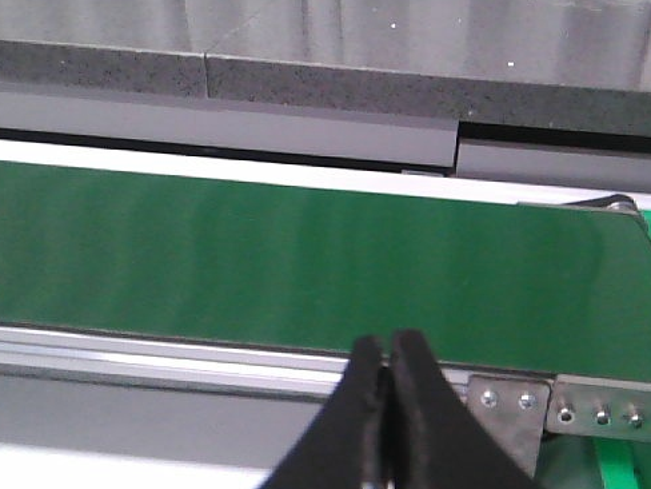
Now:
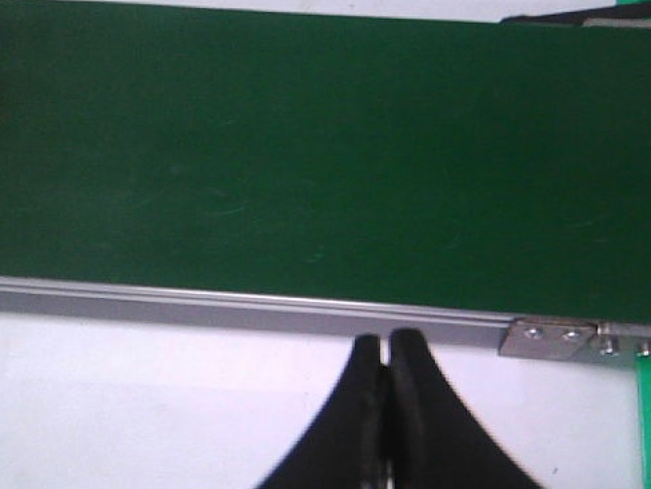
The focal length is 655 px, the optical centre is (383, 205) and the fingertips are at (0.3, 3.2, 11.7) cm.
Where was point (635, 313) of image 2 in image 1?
[584, 370]
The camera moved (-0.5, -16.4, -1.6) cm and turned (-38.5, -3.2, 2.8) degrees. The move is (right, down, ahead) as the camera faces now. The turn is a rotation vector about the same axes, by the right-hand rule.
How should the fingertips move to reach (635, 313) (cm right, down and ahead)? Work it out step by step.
In image 1: (584, 370)
Lens distortion: small
With the camera's turn undone = (584, 370) rotated by (38.5, 3.2, -2.8) degrees = (639, -106)
Disparity in y = -106 − 313 = -419 px
Pixels from centre = -106 − 205 = -311 px
Depth = (focal length × move down − pixels from centre × move ahead) ÷ disparity = (655 × (-16.4) − (-311) × (-1.6)) ÷ (-419) = (-10742 − 497.6) ÷ (-419) = -11239.6 ÷ (-419) = 26.8 cm
Right of the camera = (x − centre x) × depth ÷ focal length = (635 − 383) × 26.8 ÷ 655 = 10.3 cm
Down from the camera = (y − centre y) × depth ÷ focal length = (313 − 205) × 26.8 ÷ 655 = 4.4 cm
From the fingertips = (right, down, depth) − fingertips = (10.3, 4.4, 26.8) − (0.3, 3.2, 11.7) = (10.0, 1.2, 15.1) cm
Between the fingers? no
